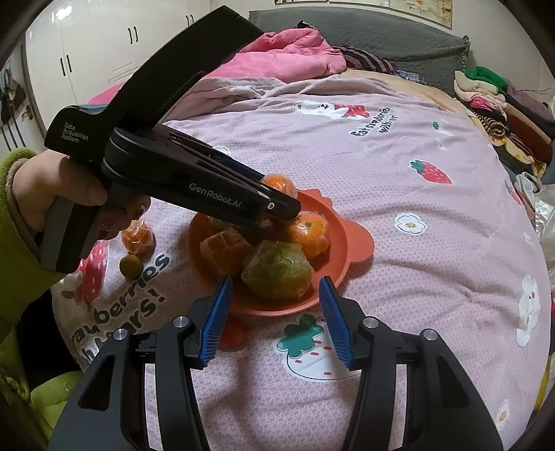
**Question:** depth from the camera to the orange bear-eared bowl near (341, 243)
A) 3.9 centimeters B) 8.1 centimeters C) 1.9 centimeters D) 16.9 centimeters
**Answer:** D

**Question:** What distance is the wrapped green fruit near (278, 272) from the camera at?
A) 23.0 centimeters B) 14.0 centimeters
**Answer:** B

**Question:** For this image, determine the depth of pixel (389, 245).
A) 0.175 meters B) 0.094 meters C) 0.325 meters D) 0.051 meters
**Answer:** A

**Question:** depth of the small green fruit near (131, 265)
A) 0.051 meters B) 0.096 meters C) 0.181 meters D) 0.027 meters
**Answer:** C

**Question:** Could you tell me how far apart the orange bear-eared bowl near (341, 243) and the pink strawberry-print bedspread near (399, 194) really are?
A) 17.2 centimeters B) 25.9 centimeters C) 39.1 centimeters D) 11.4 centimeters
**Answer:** D

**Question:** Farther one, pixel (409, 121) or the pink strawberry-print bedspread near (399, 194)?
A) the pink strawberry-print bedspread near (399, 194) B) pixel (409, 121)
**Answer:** B

